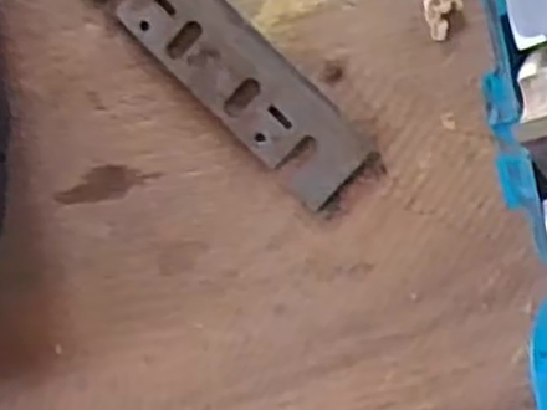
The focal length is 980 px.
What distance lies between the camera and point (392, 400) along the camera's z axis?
30.7cm

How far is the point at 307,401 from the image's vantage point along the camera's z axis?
31.4 cm

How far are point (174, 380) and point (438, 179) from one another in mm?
108

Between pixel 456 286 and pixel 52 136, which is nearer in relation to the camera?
pixel 456 286

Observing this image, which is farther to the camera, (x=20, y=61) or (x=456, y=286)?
(x=20, y=61)

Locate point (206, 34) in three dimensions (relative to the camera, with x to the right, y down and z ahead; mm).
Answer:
(-21, -55, 320)

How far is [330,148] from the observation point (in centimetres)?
31.0

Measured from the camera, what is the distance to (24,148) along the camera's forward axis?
33.7 cm

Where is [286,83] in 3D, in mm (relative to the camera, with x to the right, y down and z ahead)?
(4, -38, 313)

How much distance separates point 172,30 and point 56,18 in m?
0.04

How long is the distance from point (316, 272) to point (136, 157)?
71 millimetres

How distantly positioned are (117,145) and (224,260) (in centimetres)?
5.2

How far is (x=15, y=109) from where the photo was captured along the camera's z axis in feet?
1.10

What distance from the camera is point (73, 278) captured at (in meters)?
0.33

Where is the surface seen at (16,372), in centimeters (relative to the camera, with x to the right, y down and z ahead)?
(-8.4, 5.5, 33.5)

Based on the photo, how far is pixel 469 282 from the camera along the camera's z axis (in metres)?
0.30

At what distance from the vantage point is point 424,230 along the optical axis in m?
0.30

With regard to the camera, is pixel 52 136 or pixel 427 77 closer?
pixel 427 77

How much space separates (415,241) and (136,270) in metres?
0.09

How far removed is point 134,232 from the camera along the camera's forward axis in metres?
0.33

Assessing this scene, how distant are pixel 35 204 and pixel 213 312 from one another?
0.07 metres
